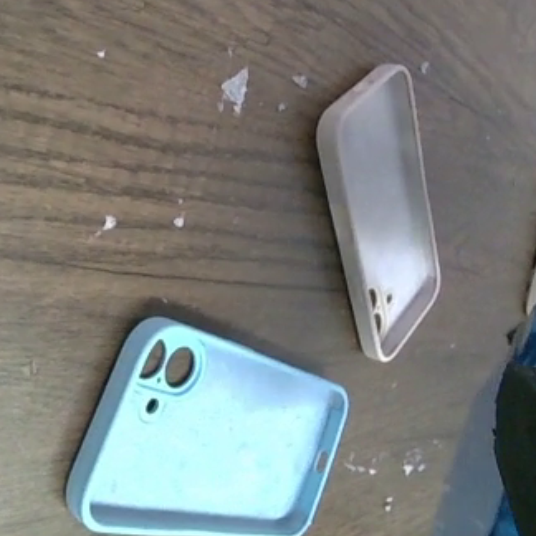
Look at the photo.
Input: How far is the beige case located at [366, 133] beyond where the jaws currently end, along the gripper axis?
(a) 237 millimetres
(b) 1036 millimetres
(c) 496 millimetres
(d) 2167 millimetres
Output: a
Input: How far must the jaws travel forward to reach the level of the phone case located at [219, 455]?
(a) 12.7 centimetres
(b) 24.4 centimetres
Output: a
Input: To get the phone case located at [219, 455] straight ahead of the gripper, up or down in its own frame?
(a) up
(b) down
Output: b
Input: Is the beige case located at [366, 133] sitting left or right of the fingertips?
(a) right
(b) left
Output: a
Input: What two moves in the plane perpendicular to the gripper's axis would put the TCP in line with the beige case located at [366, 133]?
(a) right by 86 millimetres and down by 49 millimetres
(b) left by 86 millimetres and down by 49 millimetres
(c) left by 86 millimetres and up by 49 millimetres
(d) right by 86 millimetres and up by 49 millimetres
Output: a
